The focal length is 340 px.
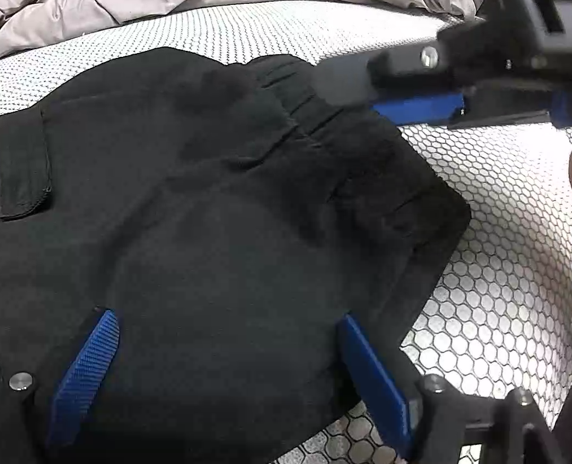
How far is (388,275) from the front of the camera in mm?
165

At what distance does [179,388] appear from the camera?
11.9cm

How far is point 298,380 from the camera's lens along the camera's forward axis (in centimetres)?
13.0

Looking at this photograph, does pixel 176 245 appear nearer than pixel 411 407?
No

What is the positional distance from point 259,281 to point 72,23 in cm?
51.9

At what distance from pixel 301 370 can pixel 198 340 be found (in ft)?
0.146

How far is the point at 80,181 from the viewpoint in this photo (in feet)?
0.550

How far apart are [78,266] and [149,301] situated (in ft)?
0.137

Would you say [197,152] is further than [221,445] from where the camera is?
Yes

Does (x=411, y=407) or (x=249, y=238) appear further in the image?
(x=249, y=238)

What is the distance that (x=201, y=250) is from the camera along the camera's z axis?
0.507 feet

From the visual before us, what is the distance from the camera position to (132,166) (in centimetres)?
17.8

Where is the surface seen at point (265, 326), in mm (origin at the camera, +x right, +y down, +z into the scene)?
(-8, 40, 140)

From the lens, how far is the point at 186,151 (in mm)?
189

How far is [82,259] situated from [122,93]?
132 mm

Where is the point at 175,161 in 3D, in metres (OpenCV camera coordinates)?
(-0.062, -0.041, 0.184)

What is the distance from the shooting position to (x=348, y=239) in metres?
0.172
